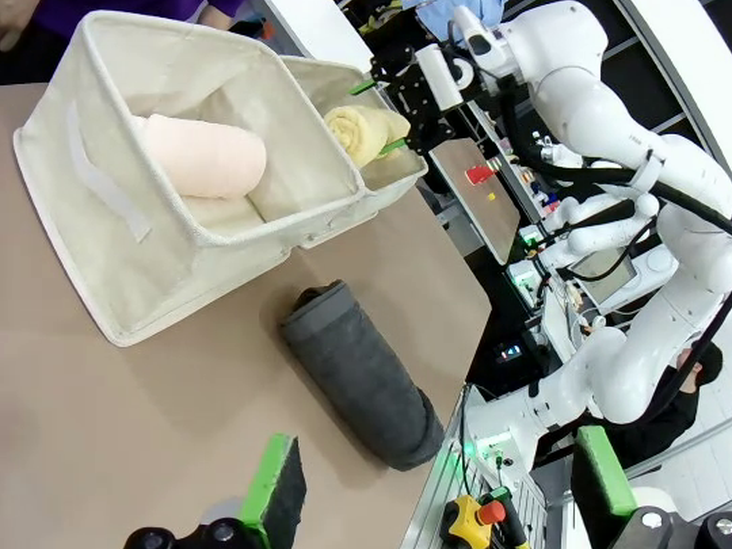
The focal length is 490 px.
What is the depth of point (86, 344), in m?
0.295
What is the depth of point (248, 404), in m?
0.410
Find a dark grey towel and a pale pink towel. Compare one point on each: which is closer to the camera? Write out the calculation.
Dark grey towel: pixel (363, 389), depth ~ 47.6 cm
Pale pink towel: pixel (202, 159), depth ~ 41.3 cm
Depths: 41.3 < 47.6
Closer: pale pink towel
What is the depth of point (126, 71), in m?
0.333
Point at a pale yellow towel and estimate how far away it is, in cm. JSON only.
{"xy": [363, 128], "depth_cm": 58.4}
